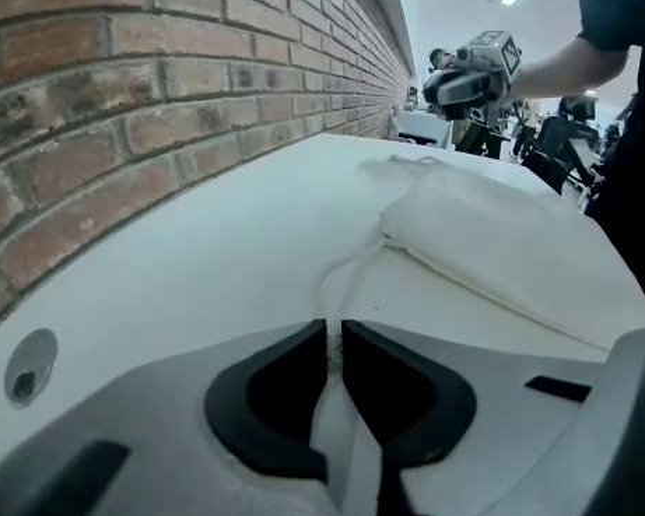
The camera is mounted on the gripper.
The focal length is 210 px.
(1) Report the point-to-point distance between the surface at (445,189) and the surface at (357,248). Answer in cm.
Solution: 18.4 cm.
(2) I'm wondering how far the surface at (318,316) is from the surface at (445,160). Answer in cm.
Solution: 44.5 cm.
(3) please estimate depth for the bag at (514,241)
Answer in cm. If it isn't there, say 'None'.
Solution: 17.2 cm.
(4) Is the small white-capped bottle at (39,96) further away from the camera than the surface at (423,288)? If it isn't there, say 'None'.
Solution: None
